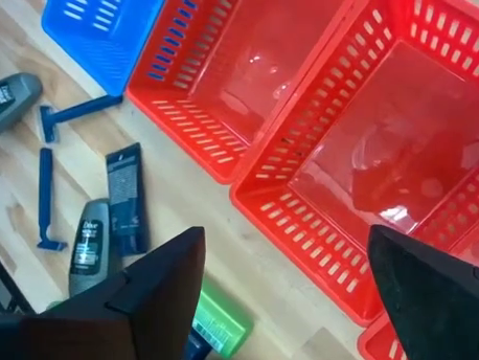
Figure out whether the grey bottle at (88, 246) lies left or right of the hand.
My answer: left.
How far forward until the jaws are level with the grey bottle at (88, 246)?
I'd say 0.183 meters.
You're looking through the wrist camera. How would you move to aim straight at the green bottle at (217, 324)?
Translate 0.046 meters to the left and 0.139 meters down.
Forward gap along the approach axis between gripper tips and the green bottle at (217, 324)?
About 0.118 meters, forward only.
would 0.098 meters of forward travel leave the gripper short of the dark pack at (126, 199)
Yep.
How far does the dark pack at (126, 199) sit to either side of the jaws?
Just about 0.136 meters to the left.
